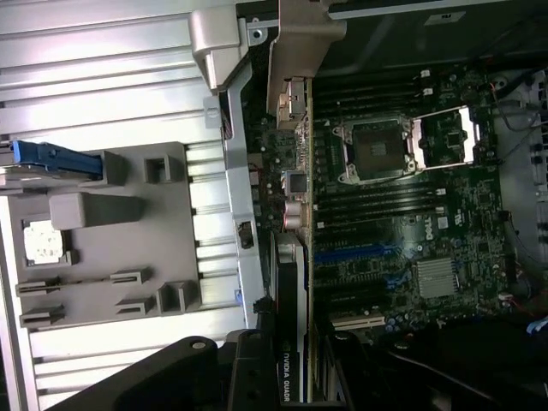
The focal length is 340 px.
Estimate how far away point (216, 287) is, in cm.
41.6
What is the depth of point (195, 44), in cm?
24.7
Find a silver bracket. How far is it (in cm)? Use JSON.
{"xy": [217, 33], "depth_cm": 24.3}
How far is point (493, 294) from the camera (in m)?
0.404
